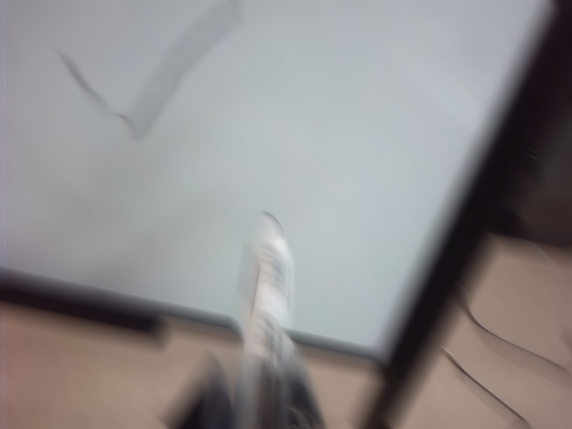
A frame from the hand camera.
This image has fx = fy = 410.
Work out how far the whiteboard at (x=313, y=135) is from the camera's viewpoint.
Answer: Its depth is about 11.6 inches.
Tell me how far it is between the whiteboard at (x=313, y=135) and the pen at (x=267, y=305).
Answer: Somewhere around 7.8 inches.
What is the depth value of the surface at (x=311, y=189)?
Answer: Somewhere near 12.4 inches.
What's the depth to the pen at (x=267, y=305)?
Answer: 4.6 inches or so.
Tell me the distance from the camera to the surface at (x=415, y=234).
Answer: About 12.9 inches from the camera.
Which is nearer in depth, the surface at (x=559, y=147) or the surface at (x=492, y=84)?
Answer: It's the surface at (x=492, y=84).
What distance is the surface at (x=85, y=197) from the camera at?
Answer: That's 13.5 inches.
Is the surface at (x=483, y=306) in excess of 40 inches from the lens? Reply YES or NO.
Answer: YES
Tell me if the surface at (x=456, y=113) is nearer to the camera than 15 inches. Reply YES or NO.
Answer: YES
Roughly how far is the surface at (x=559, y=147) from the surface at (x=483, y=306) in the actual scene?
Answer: Around 35.4 inches, point to point.
